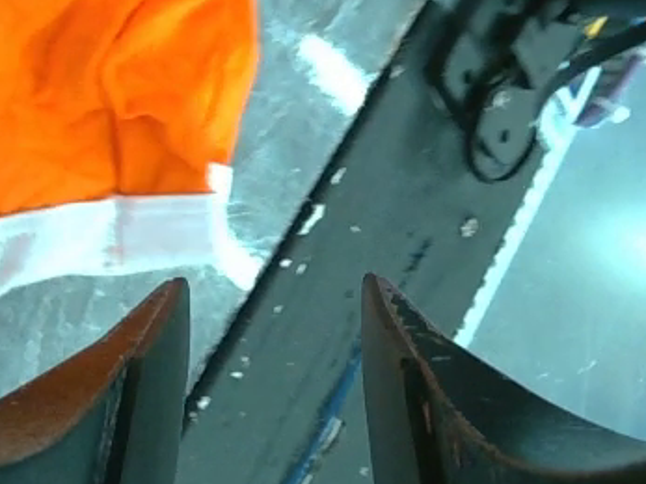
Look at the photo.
> Who's farther from the camera here, the point at (75, 274) or the point at (263, 67)?
the point at (263, 67)
> From this vantage point, how far off is the point at (395, 175)?
approx. 28 centimetres
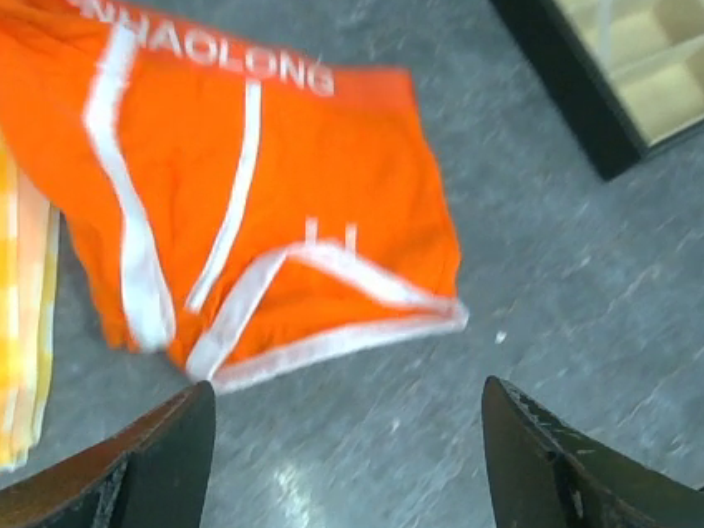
> Who's farther from the camera here, the point at (176, 474) or the point at (467, 498)?
the point at (467, 498)
> From this vantage point, how far off is the point at (317, 284)?
approx. 39 centimetres
